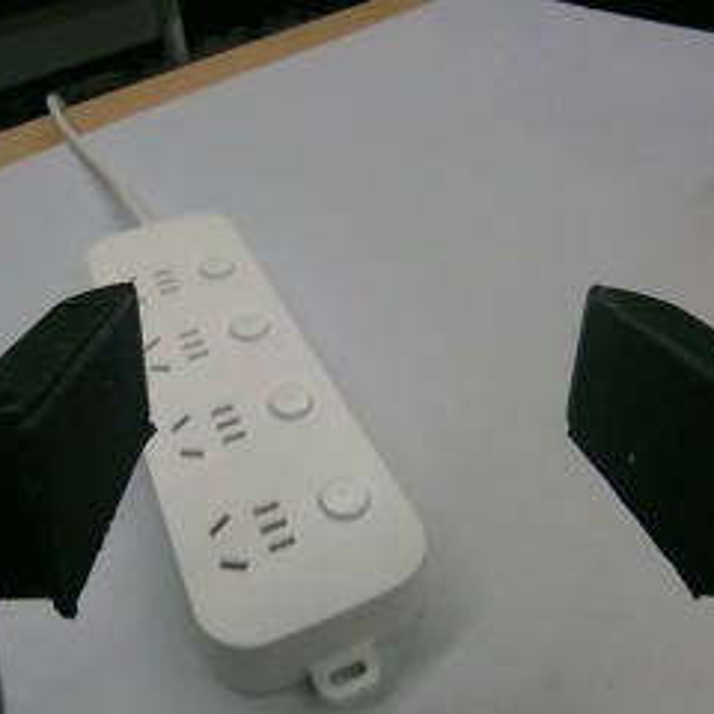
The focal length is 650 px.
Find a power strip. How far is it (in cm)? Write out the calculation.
Position in the image: (296, 531)
Endpoints: (158, 490), (357, 429)
Size in pixels = √((357 - 158)² + (490 - 429)²) = 208 px
True size ≈ 6.5 cm
Distance = focal length · true size / size in pixels = 650 · 6.5 / 208 = 20.3 cm
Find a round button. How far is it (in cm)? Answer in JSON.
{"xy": [343, 498], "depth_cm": 19.2}
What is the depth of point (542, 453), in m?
0.237
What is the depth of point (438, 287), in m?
0.309
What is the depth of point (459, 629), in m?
0.192
